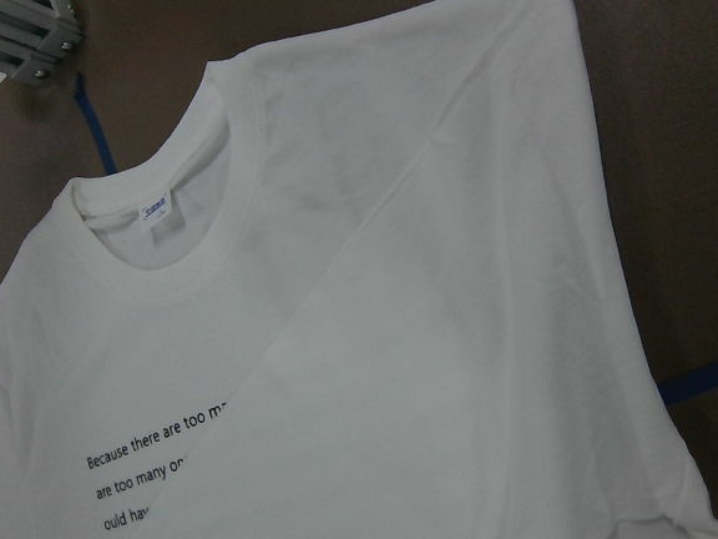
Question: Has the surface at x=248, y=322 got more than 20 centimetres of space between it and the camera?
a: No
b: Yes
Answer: b

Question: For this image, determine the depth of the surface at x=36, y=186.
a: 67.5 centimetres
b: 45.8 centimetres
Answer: b

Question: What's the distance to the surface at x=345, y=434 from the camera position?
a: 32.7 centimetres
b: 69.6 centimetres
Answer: a

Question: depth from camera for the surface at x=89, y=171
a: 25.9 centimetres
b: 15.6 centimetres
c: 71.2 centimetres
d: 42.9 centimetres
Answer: d

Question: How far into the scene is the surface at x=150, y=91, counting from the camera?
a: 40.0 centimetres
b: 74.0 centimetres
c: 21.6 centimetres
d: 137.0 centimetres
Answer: a

